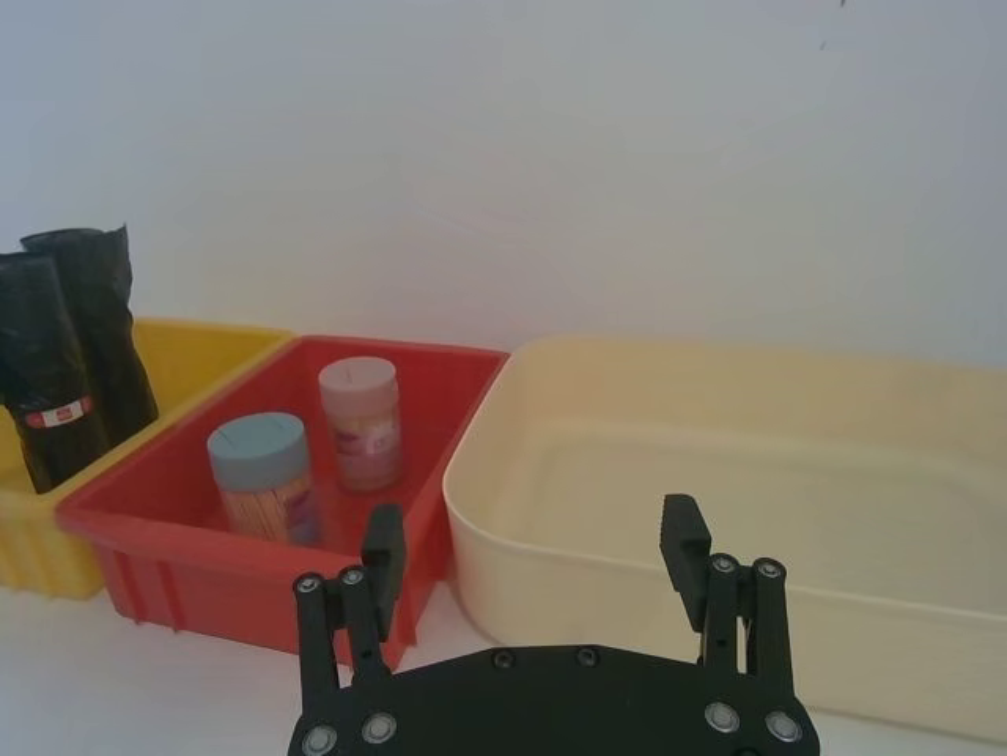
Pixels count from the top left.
longest side of the pink-lidded jar located at column 357, row 386 - 9 cm
the pink-lidded jar located at column 357, row 386 width across - 4 cm
